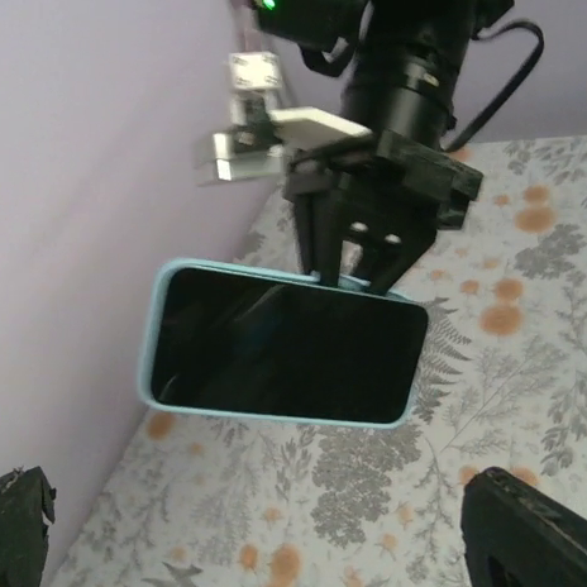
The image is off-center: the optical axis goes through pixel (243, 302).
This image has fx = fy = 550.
1. Can you work out the 3D position of the phone relative to the camera? Please use x right, y down, z forward and give the numbers in inches.
(0.6, 0.9, 10.7)
